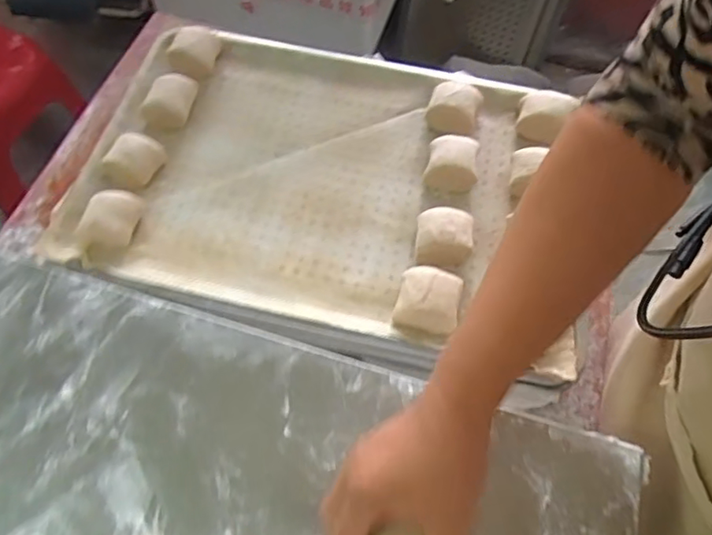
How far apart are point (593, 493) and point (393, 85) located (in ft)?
1.738

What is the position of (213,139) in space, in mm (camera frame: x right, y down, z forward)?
(-181, -162, 711)

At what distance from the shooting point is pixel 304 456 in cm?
46.8

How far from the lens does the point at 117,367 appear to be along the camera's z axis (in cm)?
49.6

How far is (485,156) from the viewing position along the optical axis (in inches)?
27.75

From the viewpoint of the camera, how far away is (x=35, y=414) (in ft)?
1.561

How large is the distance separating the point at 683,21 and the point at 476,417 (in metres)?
0.242

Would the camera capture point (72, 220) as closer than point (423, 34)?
Yes

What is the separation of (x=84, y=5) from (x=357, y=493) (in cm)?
154.1

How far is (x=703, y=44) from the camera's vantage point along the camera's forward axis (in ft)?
0.875

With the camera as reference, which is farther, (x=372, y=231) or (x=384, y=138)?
(x=384, y=138)

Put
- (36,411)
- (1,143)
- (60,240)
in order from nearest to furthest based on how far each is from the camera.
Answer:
(36,411)
(60,240)
(1,143)

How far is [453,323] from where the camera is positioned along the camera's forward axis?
577mm

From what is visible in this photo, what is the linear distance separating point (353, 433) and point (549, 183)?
0.261m

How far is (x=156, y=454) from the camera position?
46.4cm

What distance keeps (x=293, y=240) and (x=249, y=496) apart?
0.287 metres

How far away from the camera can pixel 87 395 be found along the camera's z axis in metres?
0.485

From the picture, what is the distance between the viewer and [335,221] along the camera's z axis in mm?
660

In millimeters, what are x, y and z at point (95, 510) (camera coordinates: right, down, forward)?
(-204, 190, 442)

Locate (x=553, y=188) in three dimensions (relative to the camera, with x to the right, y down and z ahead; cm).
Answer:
(12.1, -4.8, 34.9)

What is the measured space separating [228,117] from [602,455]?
1.875ft

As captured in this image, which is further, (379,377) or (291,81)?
(291,81)

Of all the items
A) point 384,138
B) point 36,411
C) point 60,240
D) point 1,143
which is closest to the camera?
point 36,411
